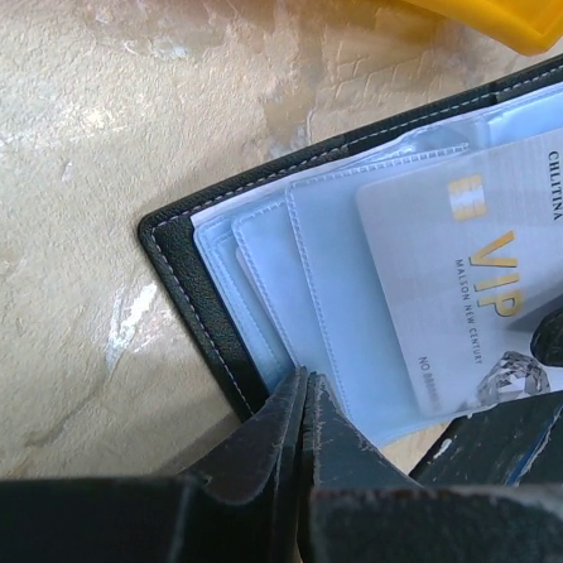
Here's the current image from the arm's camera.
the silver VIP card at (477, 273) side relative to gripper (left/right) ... right
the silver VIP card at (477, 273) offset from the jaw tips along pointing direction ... 15 mm
